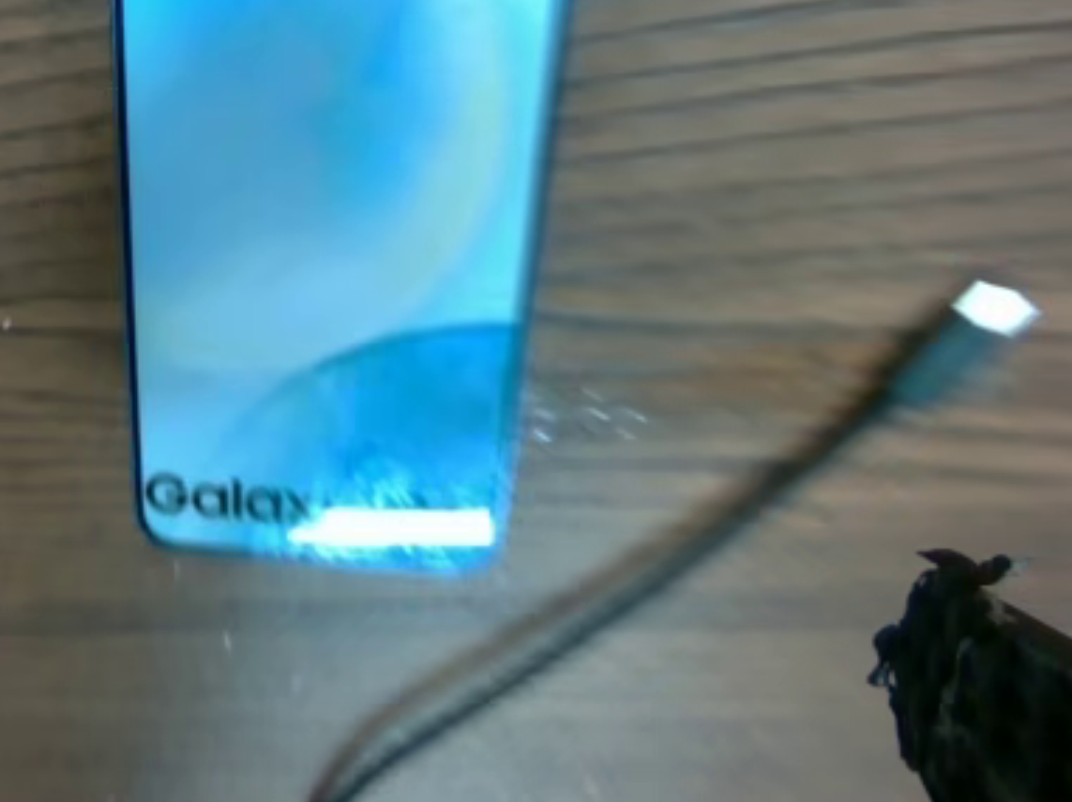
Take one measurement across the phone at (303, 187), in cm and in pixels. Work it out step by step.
True span ≈ 7.5 cm
Edges: (122, 187), (544, 187)
Span in the image = 544 − 122 = 422 px
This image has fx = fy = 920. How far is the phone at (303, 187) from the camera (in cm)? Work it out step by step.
Depth = focal length × true span ÷ span in the image = 920 × 7.5 ÷ 422 = 16.4 cm
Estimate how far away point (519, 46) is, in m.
0.151
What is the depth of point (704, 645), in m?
0.208
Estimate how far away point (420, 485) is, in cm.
18.4
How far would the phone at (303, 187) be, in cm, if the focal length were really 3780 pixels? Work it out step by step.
Depth = focal length × true span ÷ span in the image = 3780 × 7.5 ÷ 422 = 67.2 cm
